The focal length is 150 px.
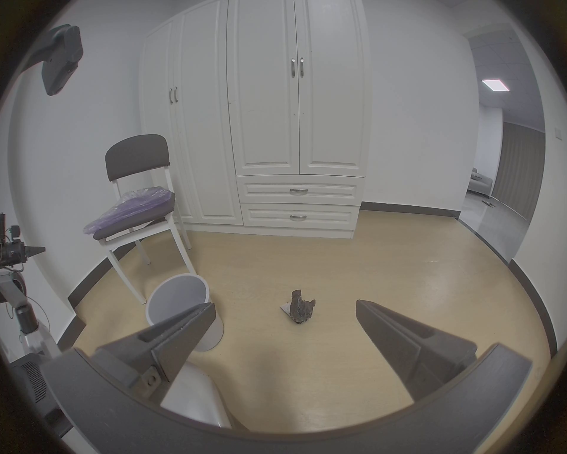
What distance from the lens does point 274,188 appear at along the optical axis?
3.066 feet

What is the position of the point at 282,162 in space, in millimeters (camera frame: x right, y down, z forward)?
(-6, -372, 855)

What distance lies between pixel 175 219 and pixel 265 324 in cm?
116.5

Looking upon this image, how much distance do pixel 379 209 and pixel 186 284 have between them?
67.89 inches

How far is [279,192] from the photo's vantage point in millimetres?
947

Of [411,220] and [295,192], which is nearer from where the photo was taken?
[295,192]

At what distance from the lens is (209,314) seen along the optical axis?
82mm

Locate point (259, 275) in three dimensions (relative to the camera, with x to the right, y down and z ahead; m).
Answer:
(-0.131, 0.261, 0.803)

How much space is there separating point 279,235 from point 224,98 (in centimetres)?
96.0

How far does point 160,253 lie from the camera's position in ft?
3.13

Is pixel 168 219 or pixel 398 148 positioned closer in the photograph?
pixel 168 219

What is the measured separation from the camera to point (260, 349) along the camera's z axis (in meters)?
0.47

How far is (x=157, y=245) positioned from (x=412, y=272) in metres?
1.84

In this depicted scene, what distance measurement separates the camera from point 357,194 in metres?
0.88

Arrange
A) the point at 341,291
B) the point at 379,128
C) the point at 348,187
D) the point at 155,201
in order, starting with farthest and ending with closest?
the point at 379,128
the point at 348,187
the point at 341,291
the point at 155,201

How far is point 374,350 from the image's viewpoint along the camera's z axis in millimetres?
424

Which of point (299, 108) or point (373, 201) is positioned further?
point (373, 201)

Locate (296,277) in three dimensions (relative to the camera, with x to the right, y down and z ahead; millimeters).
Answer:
(69, 263, 783)

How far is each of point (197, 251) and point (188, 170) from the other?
57.6 centimetres

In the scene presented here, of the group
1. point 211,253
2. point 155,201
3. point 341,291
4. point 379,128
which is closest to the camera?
point 155,201

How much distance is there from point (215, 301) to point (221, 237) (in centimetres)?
57.1

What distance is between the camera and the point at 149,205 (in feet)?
1.64

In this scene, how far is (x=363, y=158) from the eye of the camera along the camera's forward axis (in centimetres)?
77.3
